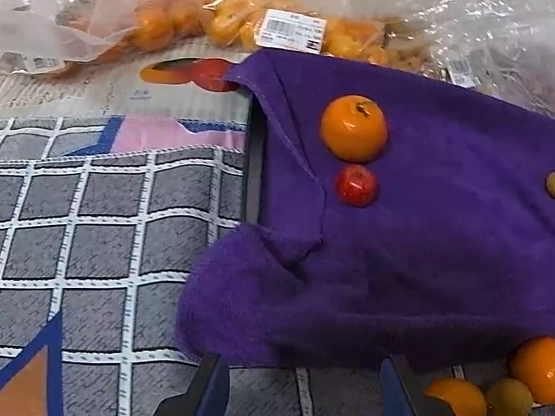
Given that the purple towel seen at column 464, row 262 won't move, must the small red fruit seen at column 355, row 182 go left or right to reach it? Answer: Right.
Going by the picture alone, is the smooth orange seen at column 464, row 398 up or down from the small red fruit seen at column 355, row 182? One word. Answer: Down.
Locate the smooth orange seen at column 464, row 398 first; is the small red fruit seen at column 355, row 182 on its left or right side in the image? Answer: Left.
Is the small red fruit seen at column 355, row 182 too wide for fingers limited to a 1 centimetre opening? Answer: Yes.
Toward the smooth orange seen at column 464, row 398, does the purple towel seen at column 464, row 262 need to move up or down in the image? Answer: Down.
